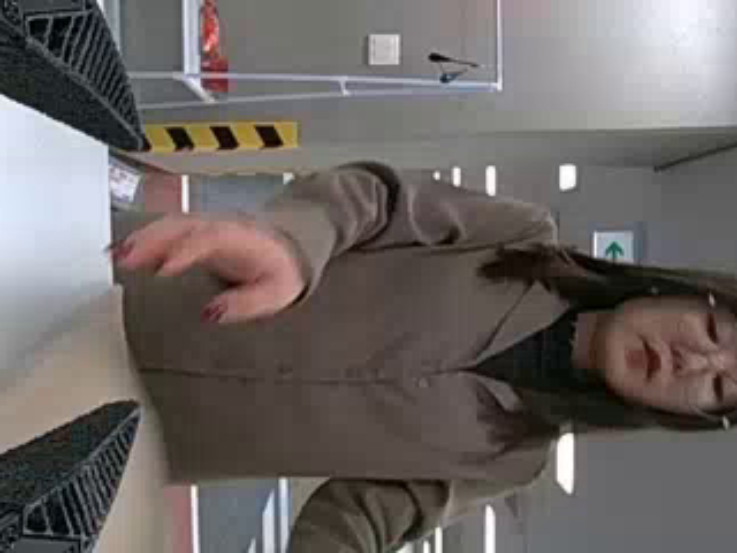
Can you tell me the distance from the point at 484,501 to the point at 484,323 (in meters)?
0.25

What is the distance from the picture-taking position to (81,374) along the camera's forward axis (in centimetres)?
46.8

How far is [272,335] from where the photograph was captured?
586 millimetres

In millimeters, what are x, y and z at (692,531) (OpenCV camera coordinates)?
(1615, 1275, 2580)

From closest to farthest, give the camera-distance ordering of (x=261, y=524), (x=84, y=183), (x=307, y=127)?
(x=84, y=183), (x=307, y=127), (x=261, y=524)

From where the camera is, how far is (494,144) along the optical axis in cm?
221.5

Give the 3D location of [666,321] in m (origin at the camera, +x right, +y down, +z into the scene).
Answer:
(0.341, 0.052, 0.590)

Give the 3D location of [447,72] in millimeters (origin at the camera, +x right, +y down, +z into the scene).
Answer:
(314, -813, 2000)

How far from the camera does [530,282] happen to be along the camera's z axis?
64.1 cm

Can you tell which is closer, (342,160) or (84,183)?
(84,183)

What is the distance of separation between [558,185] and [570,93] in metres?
2.39

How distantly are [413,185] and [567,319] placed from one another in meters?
0.27

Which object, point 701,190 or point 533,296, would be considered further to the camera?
point 701,190

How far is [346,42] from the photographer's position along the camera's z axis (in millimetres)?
2006

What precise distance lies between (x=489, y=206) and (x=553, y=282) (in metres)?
0.13

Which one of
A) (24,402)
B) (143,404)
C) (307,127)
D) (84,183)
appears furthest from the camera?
(307,127)

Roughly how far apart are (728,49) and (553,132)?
2.364 ft

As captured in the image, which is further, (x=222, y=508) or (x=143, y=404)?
(x=222, y=508)

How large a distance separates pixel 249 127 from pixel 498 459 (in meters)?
1.75

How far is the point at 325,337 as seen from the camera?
0.59 meters

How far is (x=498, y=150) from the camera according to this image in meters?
2.36

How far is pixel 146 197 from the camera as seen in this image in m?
2.50

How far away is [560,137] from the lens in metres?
2.13
